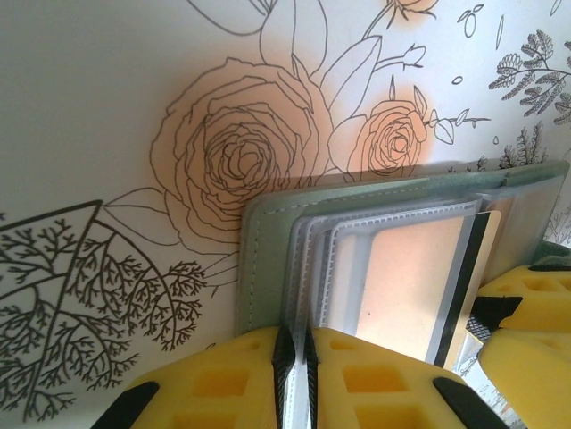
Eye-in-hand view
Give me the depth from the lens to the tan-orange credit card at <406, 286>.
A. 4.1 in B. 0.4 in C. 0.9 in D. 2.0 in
A.
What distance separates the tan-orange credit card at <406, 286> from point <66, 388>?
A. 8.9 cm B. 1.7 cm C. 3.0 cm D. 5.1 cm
A.
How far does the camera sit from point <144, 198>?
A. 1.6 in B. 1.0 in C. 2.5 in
C.
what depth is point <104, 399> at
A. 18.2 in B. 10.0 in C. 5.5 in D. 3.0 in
D.
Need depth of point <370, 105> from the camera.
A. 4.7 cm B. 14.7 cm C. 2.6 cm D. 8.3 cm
D.
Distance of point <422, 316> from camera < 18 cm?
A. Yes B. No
A.
